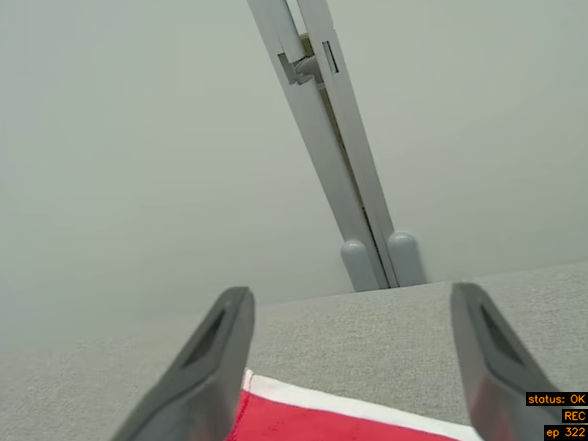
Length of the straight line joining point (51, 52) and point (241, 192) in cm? around 29 cm
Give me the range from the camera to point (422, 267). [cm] around 70 cm
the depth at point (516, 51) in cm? around 51 cm
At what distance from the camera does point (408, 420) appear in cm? around 23 cm
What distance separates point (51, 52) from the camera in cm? around 66 cm
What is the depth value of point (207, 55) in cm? around 61 cm
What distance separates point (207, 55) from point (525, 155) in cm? around 39 cm
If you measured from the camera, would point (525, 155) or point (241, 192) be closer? point (525, 155)
